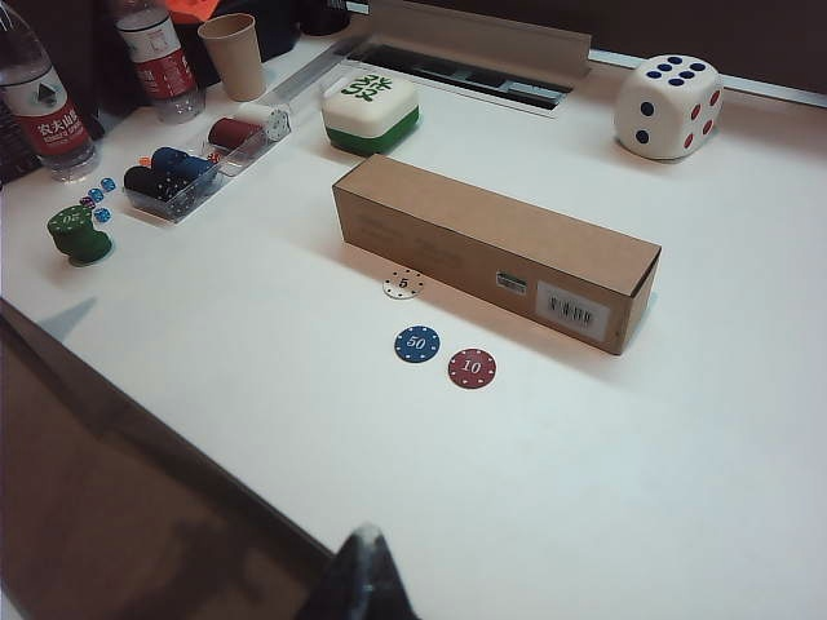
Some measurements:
Check: the barcode label at 570,309 lies to the left of the end effector? True or false? False.
Robot, how far forward along the gripper's axis is the red chip at 473,368 from your fingertips? Roughly 317 millimetres.
Camera view: the red chip at 473,368 left or right of the gripper? Right.
gripper pushed 910 millimetres where it points... still short of the rectangular box at 503,247? True or false? False.
How far are the gripper fingertips from the blue chip at 415,344? Roughly 401 millimetres.
How far to the side of the end effector does the rectangular box at 503,247 lie? Right: 67 millimetres.
how far till the fingertips are even with the barcode label at 570,309 Roughly 338 millimetres.
